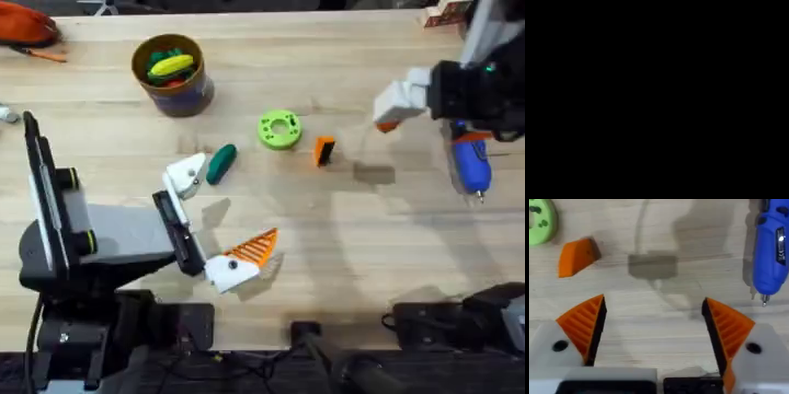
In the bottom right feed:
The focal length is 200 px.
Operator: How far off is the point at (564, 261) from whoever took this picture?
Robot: 25.9 cm
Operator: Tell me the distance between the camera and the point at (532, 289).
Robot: 36.2 cm
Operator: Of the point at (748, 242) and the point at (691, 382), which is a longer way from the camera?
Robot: the point at (691, 382)
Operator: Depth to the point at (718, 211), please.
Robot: 29.1 cm
